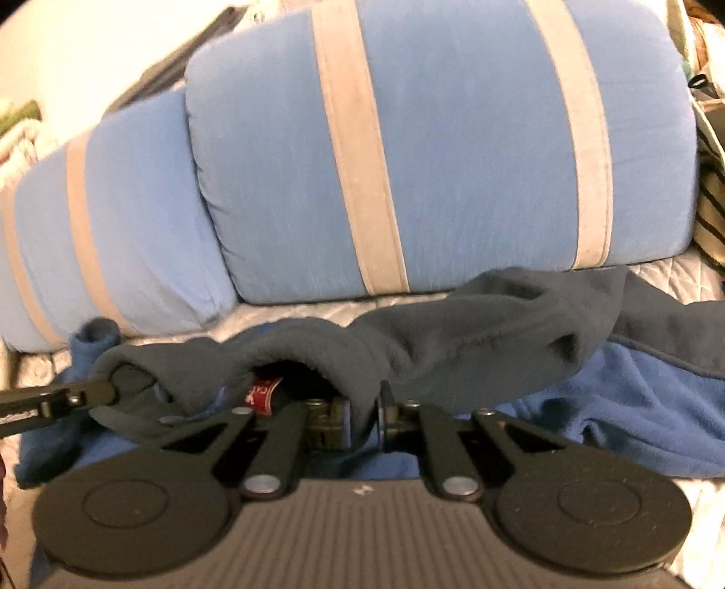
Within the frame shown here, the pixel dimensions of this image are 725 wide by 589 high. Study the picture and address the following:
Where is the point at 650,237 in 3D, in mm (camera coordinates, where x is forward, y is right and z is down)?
(244, 286, -75)

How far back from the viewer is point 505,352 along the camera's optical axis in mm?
169

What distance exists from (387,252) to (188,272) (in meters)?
0.218

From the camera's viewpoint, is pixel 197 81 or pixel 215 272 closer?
pixel 197 81

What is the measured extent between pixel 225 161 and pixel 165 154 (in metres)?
0.088

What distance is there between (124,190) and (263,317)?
21.7 centimetres

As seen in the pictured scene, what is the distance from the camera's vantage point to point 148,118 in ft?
0.882

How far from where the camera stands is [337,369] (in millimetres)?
117

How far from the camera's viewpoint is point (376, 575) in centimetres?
3.7

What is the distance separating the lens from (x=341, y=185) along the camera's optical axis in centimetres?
25.7

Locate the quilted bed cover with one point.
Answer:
[292, 308]

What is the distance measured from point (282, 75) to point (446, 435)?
28.1 centimetres

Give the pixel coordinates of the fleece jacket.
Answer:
(476, 331)

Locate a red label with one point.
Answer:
(263, 397)

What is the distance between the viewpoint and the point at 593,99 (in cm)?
19.2

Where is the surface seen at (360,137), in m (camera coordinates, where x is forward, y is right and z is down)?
(0.235, -0.005, -0.135)

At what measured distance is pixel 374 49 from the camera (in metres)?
0.205

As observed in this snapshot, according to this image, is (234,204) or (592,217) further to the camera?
(234,204)

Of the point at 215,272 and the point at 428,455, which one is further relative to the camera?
the point at 215,272

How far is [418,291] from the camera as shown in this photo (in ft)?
1.014
